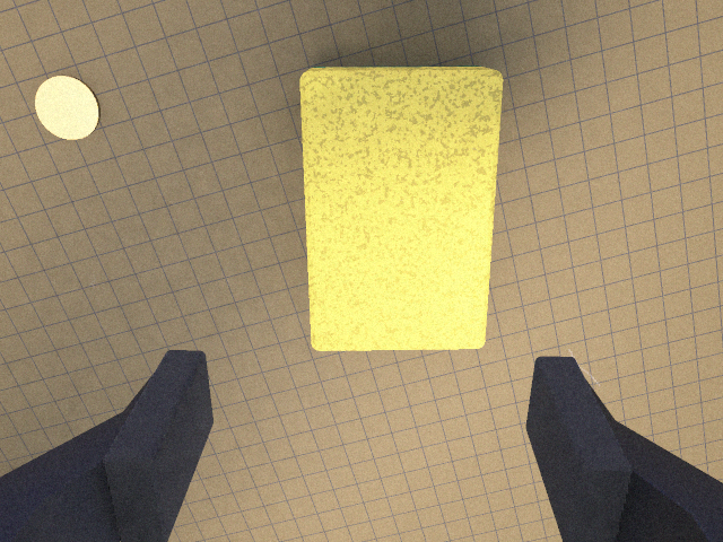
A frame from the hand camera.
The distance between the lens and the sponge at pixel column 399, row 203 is 21.8 cm.
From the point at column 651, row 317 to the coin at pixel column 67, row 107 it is 25.5 cm.
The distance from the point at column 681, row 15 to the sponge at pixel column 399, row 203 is 12.7 cm.
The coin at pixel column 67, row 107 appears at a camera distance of 23.6 cm.
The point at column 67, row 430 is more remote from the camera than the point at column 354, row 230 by 6.8 cm.
